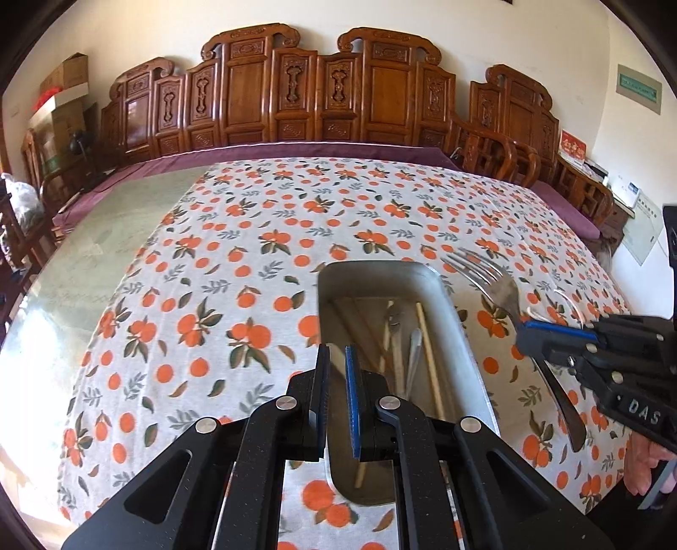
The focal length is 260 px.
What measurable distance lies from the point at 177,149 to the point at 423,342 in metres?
1.51

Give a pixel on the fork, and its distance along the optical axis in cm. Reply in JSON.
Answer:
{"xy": [495, 288], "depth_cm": 31.8}

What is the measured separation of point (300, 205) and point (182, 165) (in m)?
0.88

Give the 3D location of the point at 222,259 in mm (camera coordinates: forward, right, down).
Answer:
(329, -157, -39)

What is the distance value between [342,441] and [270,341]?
0.389 ft

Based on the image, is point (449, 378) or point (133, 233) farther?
point (133, 233)

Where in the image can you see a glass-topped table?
(106, 254)

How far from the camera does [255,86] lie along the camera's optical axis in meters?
0.95

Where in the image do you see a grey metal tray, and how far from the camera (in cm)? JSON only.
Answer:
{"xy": [461, 339], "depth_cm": 20.1}

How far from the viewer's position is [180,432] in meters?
0.17

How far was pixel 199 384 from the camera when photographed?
0.21m

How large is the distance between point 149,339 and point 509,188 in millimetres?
907

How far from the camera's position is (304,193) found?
46.5 centimetres

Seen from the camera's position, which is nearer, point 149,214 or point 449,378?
point 449,378

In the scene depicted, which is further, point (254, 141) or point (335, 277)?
point (254, 141)

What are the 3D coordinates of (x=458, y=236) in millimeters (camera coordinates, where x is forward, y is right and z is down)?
(398, 201, -86)

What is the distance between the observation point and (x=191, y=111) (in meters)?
0.98

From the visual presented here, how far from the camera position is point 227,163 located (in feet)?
1.95

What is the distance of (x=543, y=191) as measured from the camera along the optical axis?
0.96 metres

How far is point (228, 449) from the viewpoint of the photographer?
0.07 meters
